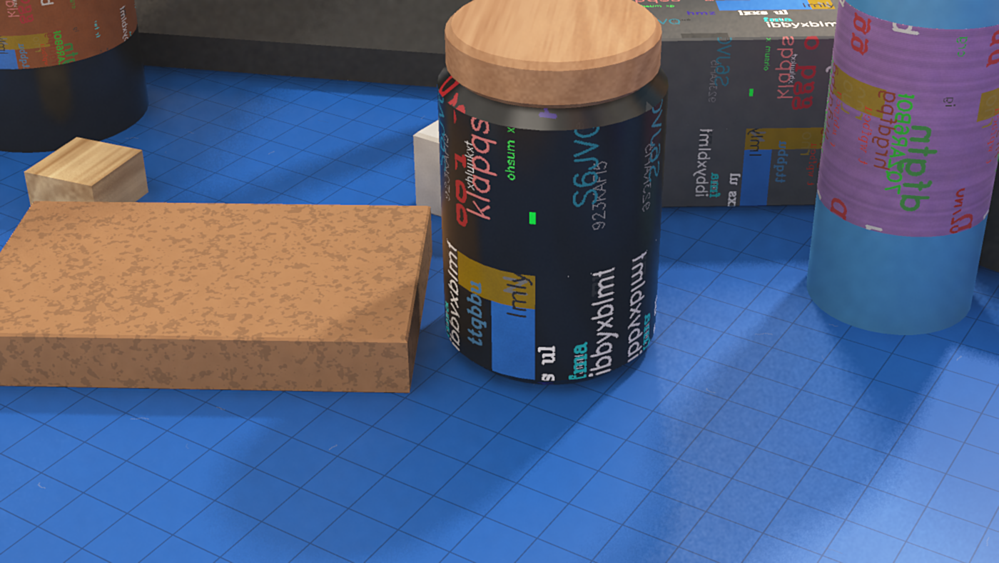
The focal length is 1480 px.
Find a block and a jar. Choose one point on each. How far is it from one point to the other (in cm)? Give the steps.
Block: pixel (88, 173), depth ≈ 59.4 cm
Jar: pixel (551, 184), depth ≈ 45.4 cm
Difference across the image ≈ 18.2 cm
Depth difference = 59.4 - 45.4 = 14.0 cm
Straight-line distance = sqrt(difference across the image^2 + depth difference^2) = sqrt(18.2^2 + 14.0^2) = 23.0 cm
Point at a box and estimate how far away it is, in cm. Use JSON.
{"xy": [214, 296], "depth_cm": 51.0}
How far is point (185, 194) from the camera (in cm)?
62.1
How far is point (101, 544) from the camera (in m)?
0.433
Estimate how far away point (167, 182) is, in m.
0.630
